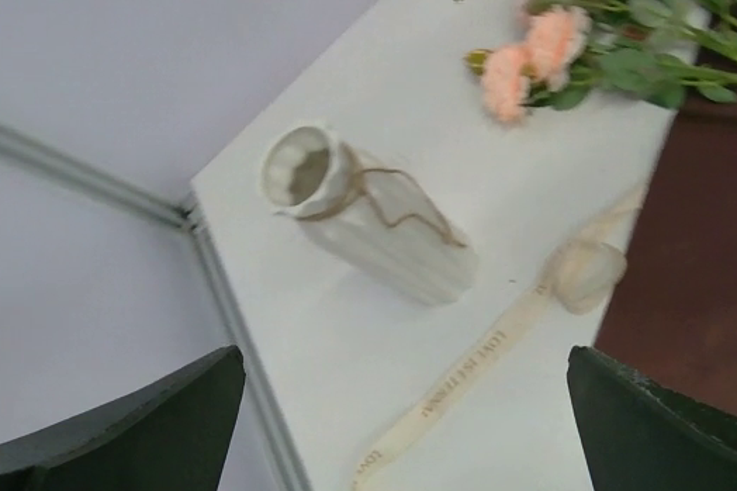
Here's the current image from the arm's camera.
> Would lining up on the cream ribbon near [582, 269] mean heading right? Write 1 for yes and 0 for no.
1
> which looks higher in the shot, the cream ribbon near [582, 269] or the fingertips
the cream ribbon near [582, 269]
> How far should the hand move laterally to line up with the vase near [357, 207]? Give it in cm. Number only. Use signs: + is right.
-3.4
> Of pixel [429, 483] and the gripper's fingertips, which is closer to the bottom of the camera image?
pixel [429, 483]
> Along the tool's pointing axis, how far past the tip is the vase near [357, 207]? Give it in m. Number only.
0.199
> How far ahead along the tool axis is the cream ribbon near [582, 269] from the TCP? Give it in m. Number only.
0.250
